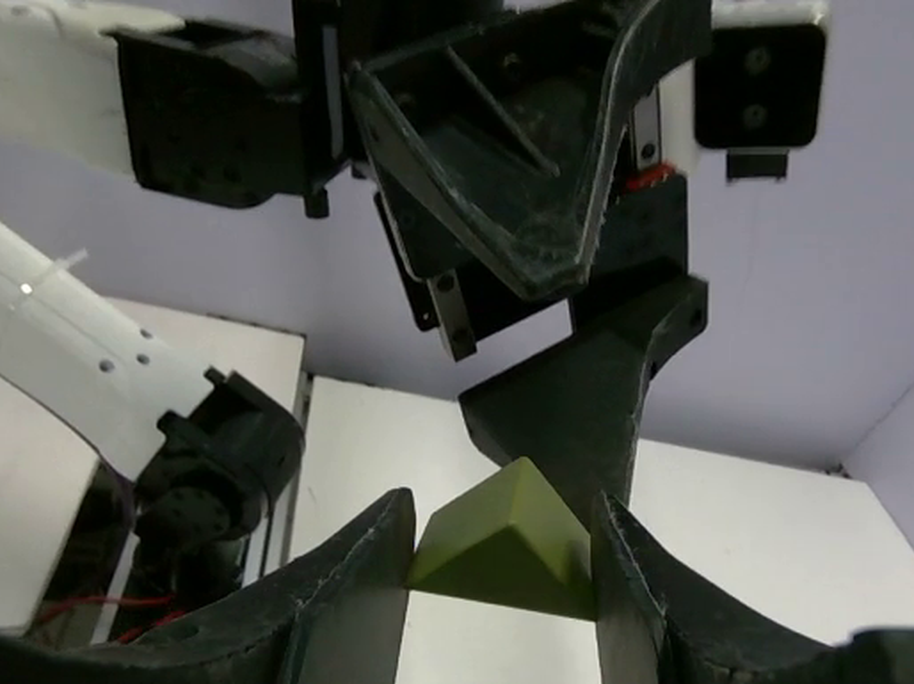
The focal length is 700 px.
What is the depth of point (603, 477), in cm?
19.6
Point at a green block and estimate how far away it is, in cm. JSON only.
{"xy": [509, 546], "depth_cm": 13.0}
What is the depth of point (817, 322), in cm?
79.8
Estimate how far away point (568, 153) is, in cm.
15.9
